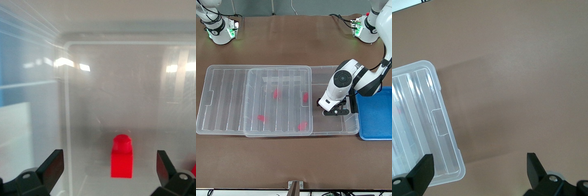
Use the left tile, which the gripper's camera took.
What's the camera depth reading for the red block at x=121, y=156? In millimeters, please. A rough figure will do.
220mm
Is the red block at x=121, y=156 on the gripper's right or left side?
right
